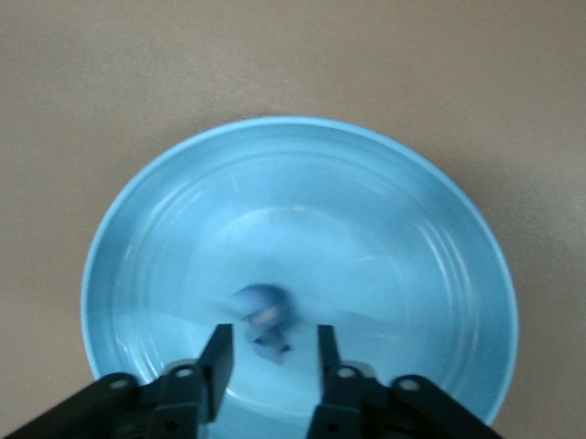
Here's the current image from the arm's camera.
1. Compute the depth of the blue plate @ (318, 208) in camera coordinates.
16.4 centimetres
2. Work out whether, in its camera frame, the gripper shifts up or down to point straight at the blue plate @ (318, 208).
up
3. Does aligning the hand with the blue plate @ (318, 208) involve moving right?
yes
